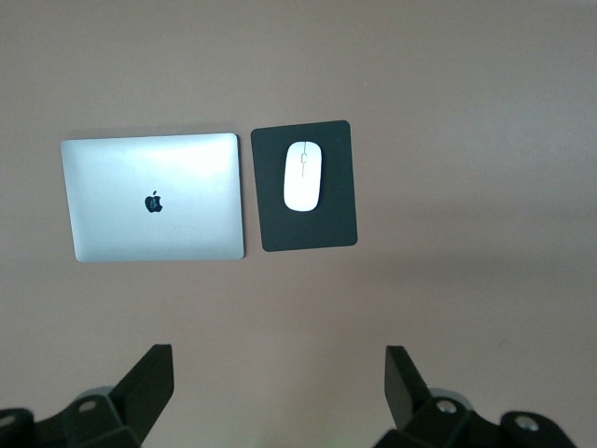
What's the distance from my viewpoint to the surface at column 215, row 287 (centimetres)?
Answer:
Somewhere near 64.4 centimetres.
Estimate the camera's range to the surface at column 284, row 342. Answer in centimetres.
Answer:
Depth: 65.6 centimetres.
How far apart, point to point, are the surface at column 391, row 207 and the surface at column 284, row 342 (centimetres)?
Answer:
Somewhere around 30.6 centimetres.
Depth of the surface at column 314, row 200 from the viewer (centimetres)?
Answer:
That's 59.7 centimetres.
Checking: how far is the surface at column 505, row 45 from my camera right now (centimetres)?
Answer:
The depth is 56.2 centimetres.
